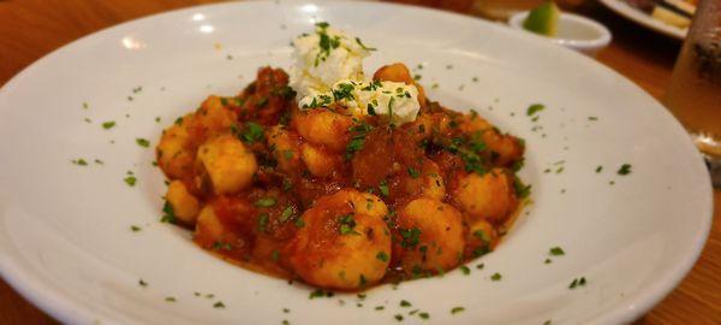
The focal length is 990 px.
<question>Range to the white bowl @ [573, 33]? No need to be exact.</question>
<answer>Around 609 millimeters.</answer>
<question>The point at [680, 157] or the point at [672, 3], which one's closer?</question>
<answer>I'd say the point at [680, 157].</answer>
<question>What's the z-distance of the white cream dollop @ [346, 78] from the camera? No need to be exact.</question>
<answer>It's roughly 450 millimeters from the lens.</answer>
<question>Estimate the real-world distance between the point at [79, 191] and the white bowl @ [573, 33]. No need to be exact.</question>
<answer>Estimated: 335 millimeters.</answer>
